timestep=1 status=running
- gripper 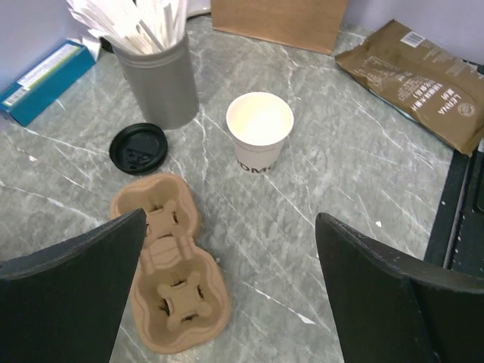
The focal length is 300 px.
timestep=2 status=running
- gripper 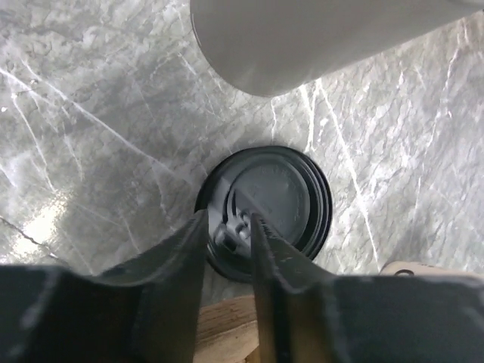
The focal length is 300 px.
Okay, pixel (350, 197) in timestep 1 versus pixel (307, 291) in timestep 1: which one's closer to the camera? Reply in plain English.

Pixel (307, 291) in timestep 1 is in front.

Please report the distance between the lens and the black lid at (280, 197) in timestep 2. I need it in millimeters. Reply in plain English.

I'd say 213 mm.

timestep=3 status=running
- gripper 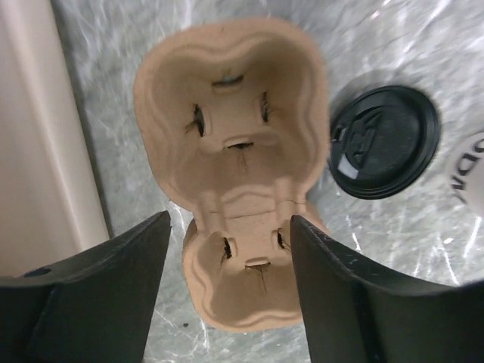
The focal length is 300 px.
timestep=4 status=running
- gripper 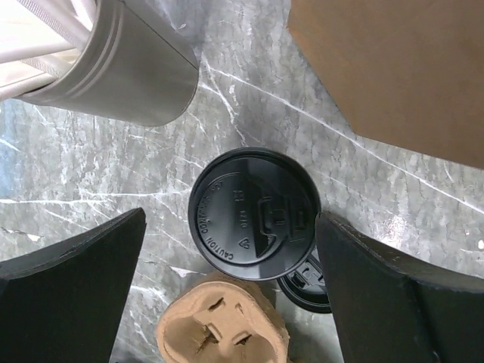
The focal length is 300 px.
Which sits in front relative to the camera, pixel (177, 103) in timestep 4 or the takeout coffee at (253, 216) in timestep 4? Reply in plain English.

The takeout coffee at (253, 216) in timestep 4 is the nearer one.

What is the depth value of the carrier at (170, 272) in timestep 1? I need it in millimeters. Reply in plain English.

Roughly 355 mm from the viewpoint.

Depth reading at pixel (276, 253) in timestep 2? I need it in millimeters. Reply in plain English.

It's 92 mm away.

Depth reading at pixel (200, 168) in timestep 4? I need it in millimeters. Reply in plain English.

The camera is 314 mm from pixel (200, 168) in timestep 4.

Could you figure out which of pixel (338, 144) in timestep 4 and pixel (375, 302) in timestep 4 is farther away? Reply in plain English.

I think pixel (338, 144) in timestep 4.

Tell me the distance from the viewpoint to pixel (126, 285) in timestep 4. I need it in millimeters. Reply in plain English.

About 128 mm.

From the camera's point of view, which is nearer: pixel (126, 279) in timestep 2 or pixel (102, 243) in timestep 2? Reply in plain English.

The nearer one is pixel (126, 279) in timestep 2.

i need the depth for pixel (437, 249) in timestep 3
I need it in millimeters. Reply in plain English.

Maybe 298 mm.

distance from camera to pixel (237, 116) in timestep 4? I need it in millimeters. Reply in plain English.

Looks like 302 mm.

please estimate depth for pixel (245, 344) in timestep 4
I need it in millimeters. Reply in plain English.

Around 291 mm.

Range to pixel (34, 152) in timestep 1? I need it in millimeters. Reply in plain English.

Somewhere near 496 mm.

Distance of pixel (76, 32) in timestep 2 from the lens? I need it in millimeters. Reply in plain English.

It's 166 mm away.

